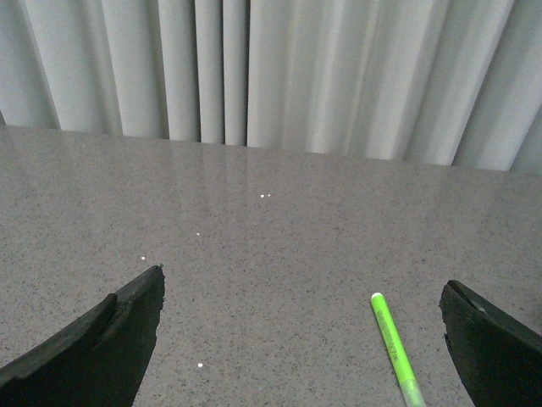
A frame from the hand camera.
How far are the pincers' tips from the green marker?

257 mm

